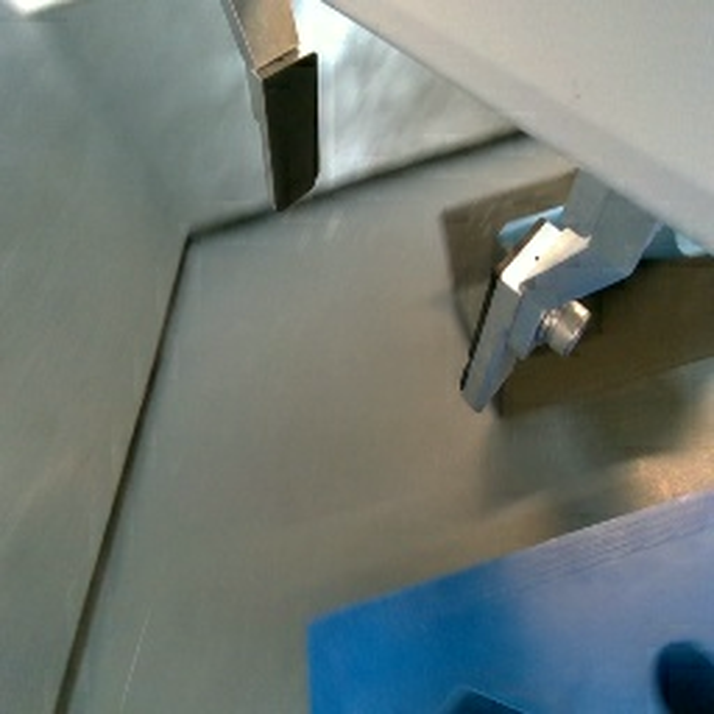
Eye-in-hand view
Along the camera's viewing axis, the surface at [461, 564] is 18.6 centimeters out.
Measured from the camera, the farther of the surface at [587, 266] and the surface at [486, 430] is the surface at [486, 430].
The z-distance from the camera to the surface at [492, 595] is 12.7 centimeters.
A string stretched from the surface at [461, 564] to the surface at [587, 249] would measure 12.5 centimeters.
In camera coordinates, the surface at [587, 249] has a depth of 9.2 centimeters.
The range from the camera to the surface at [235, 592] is 19.9 centimeters.
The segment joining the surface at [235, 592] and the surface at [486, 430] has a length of 13.5 centimeters.
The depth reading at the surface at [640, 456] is 19.8 centimeters.
